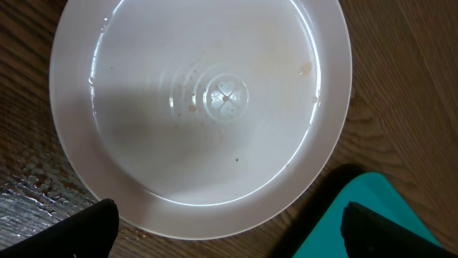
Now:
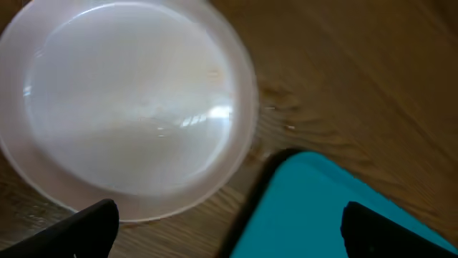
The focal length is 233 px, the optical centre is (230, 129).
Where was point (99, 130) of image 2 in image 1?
[162, 121]
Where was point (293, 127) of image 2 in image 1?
[358, 141]
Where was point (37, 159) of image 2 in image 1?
[87, 154]
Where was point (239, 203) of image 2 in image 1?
[291, 219]
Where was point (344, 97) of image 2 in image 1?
[411, 114]
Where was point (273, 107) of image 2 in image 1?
[345, 117]
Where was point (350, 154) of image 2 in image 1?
[400, 175]
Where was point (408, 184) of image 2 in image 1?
[439, 209]
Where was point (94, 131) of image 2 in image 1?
[155, 122]
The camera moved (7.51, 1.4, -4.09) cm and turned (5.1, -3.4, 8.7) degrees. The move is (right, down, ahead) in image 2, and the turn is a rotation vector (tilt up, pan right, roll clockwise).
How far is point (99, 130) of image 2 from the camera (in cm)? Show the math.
Match in image 1: (162, 121)
Lens distortion: small
With the camera's turn undone = (162, 121) rotated by (-5.1, 3.4, -8.7) degrees = (178, 151)
Shift in x = 178 - 99 = 79 px
Pixels from centre = 178 - 230 = -52 px
Depth = (focal length * move right - pixels from centre * move ahead) / shift = (233 * 7.51 - (-52) * (-4.09)) / 79 = (1749.83 - 212.68) / 79 = 1537.15 / 79 = 19.5 cm
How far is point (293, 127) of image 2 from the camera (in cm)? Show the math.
Match in image 1: (358, 141)
Lens distortion: small
With the camera's turn undone = (358, 141) rotated by (-5.1, 3.4, -8.7) degrees = (379, 141)
Shift in x = 379 - 293 = 86 px
Pixels from centre = 379 - 230 = 149 px
Depth = (focal length * move right - pixels from centre * move ahead) / shift = (233 * 7.51 - 149 * (-4.09)) / 86 = (1749.83 - (-609.41)) / 86 = 2359.24 / 86 = 27.4 cm
